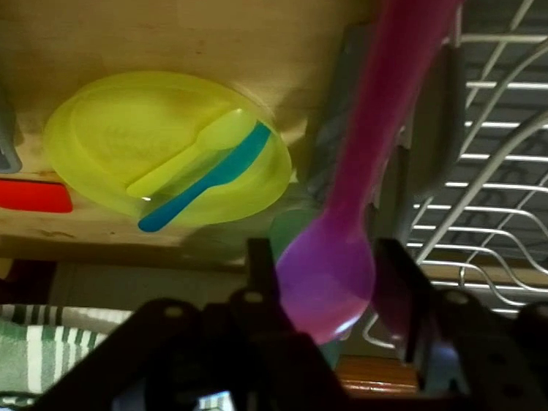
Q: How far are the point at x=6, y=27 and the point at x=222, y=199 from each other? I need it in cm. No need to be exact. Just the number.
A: 21
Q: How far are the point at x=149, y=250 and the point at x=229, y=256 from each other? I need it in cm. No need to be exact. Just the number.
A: 9
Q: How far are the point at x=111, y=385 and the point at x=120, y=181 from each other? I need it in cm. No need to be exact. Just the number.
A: 38
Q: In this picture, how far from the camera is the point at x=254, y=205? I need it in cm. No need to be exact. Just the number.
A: 45
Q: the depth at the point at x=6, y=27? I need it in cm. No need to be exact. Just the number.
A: 31
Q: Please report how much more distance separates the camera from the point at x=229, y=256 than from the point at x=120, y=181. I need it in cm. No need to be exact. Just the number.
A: 14
